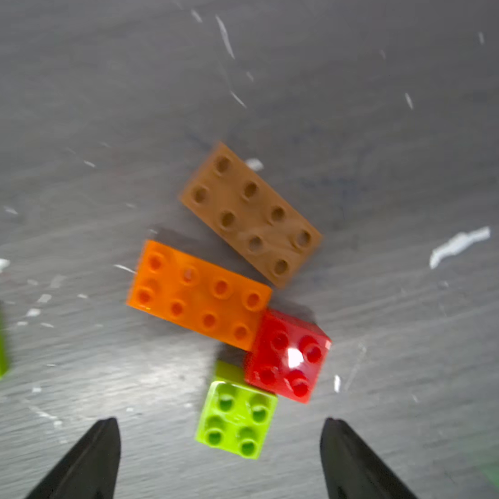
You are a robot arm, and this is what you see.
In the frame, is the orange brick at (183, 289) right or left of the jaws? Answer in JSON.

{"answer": "left"}

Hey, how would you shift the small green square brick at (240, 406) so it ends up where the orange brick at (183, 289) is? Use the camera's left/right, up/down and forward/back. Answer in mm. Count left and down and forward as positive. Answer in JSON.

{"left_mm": 27, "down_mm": -51, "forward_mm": 1}

